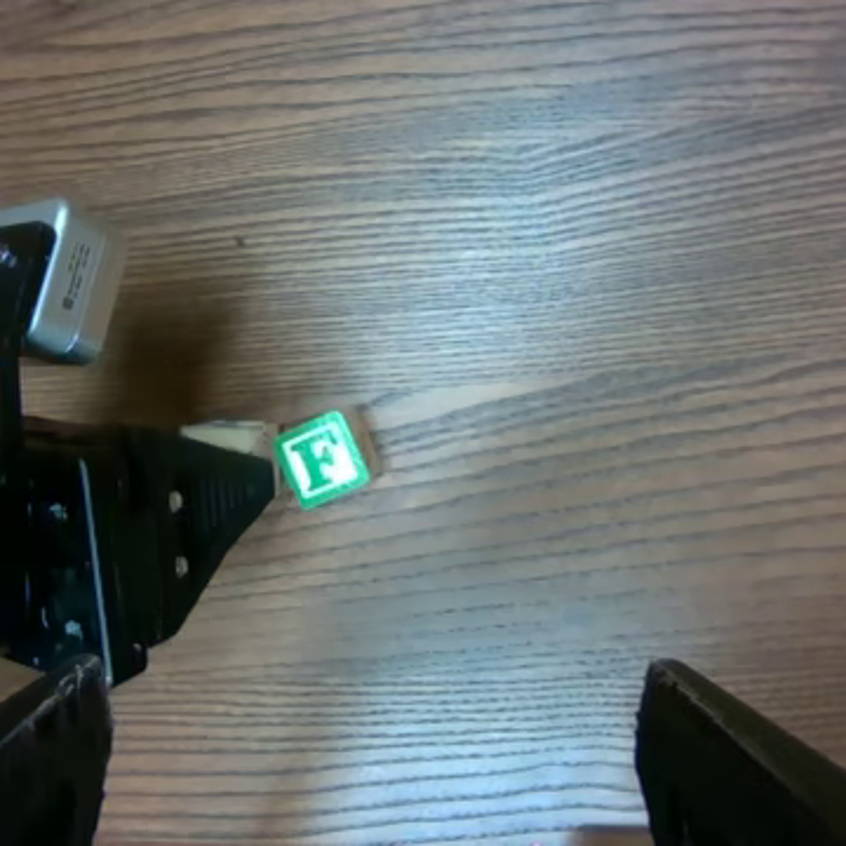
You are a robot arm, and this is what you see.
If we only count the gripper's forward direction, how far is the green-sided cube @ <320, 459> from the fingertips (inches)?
Moving straight along its axis, the tool tip reaches the level of the green-sided cube @ <320, 459> after 7 in.
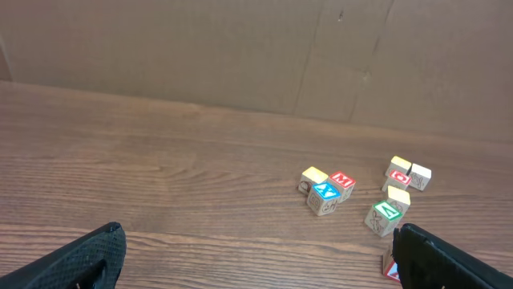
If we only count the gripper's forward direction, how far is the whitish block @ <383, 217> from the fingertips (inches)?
Moving straight along its axis, the tool tip reaches the level of the whitish block @ <383, 217> after 7 in.
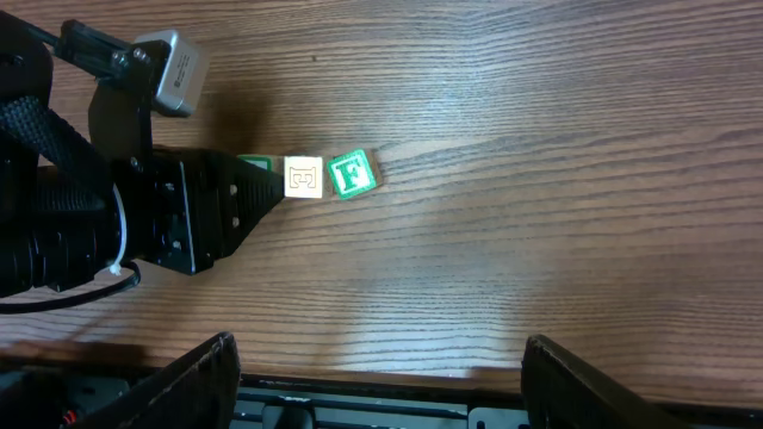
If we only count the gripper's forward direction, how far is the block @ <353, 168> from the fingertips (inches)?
Moving straight along its axis, the tool tip reaches the level of the block @ <353, 168> after 8 in.
